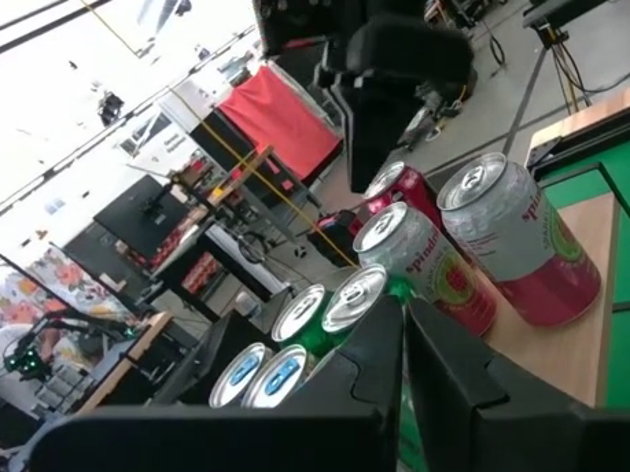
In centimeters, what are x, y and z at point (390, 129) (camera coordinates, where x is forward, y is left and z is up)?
(29.6, -5.1, 7.2)

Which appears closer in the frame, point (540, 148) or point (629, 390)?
point (629, 390)

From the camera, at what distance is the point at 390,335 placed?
80 millimetres

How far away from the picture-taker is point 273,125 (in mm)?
5034

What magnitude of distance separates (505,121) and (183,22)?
336.5 centimetres

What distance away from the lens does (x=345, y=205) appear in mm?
4204

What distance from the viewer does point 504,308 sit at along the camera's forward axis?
0.353 m

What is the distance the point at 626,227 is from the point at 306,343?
0.444 metres

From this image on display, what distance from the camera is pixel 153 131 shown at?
4489 mm

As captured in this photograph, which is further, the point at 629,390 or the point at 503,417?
the point at 629,390

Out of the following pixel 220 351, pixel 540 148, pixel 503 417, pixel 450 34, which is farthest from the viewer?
pixel 220 351

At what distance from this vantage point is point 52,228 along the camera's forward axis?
4.002 m

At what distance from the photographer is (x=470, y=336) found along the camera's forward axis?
7.8 cm

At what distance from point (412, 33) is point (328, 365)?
0.635 feet

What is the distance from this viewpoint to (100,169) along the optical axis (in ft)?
13.894

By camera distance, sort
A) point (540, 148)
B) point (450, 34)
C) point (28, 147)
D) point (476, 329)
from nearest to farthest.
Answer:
point (450, 34), point (476, 329), point (540, 148), point (28, 147)

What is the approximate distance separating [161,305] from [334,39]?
3.536 meters

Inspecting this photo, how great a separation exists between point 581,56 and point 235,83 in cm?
337.2

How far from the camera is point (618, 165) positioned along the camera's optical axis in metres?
0.607

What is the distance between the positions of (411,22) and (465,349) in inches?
7.50

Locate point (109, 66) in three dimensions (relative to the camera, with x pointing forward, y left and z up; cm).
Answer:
(433.1, 189.7, 157.7)

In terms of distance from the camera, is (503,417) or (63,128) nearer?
(503,417)

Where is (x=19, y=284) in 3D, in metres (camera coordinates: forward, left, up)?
(3.264, 2.017, -0.336)
